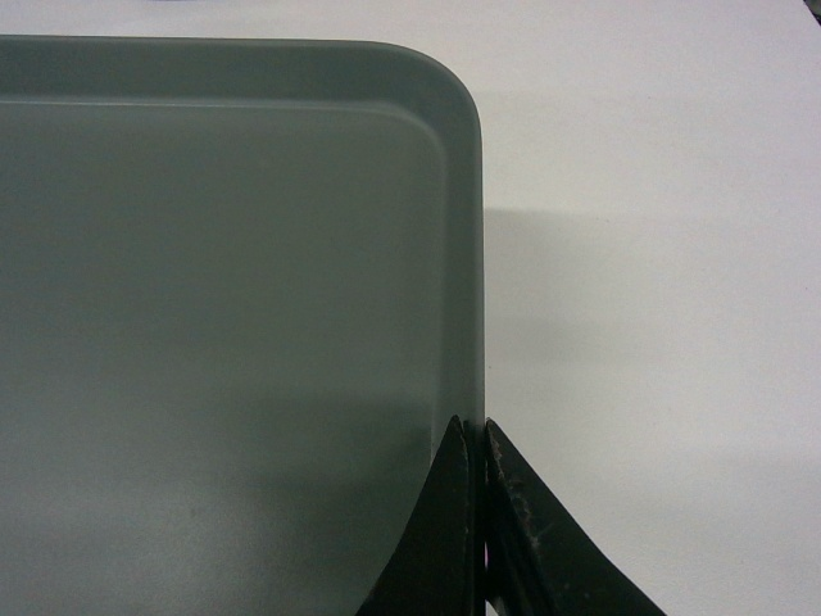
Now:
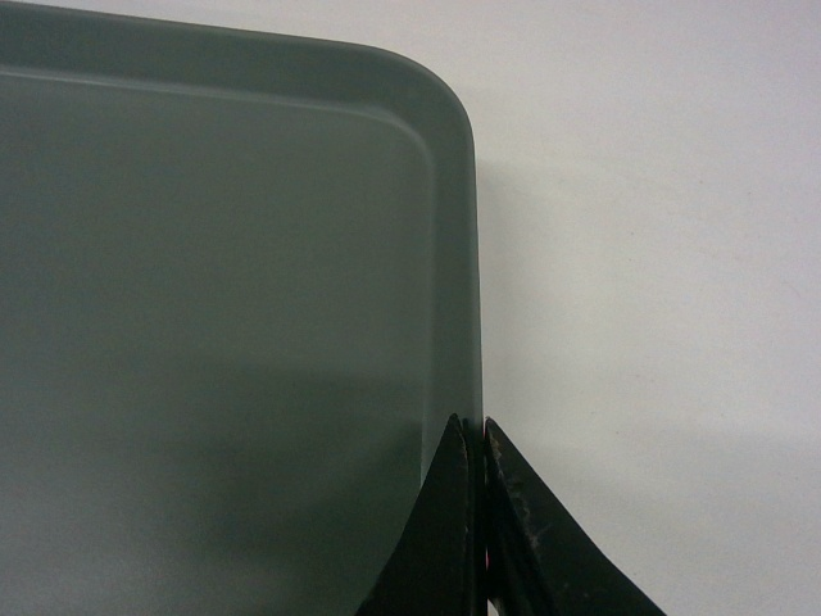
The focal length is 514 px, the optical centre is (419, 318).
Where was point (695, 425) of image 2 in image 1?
[658, 258]
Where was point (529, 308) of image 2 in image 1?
[544, 194]
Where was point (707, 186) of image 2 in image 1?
[676, 113]
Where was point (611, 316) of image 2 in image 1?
[601, 198]
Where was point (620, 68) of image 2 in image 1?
[613, 36]
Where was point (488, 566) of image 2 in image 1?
on the gripper
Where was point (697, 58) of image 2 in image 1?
[675, 22]
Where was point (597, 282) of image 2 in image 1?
[592, 179]
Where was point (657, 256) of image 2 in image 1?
[636, 161]
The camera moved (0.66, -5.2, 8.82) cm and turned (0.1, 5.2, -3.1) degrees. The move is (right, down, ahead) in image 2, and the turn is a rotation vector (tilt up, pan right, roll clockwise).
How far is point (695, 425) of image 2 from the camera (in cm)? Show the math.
In image 1: (658, 258)
Lens distortion: small
With the camera's turn undone = (658, 258) rotated by (-0.1, -5.2, 3.1) degrees = (606, 272)
Shift in y = 272 - 425 = -153 px
Pixels from centre = 272 - 318 = -46 px
Depth = (focal length * move down - pixels from centre * move ahead) / shift = (514 * (-5.2) - (-46) * 8.82) / (-153) = (-2672.8 - (-405.72)) / (-153) = -2267.08 / (-153) = 14.8 cm
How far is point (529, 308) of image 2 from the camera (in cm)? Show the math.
In image 1: (544, 194)
Lens distortion: small
With the camera's turn undone = (544, 194) rotated by (-0.1, -5.2, 3.1) degrees = (502, 203)
Shift in y = 203 - 308 = -105 px
Pixels from centre = 203 - 318 = -115 px
Depth = (focal length * move down - pixels from centre * move ahead) / shift = (514 * (-5.2) - (-115) * 8.82) / (-105) = (-2672.8 - (-1014.3)) / (-105) = -1658.5 / (-105) = 15.8 cm
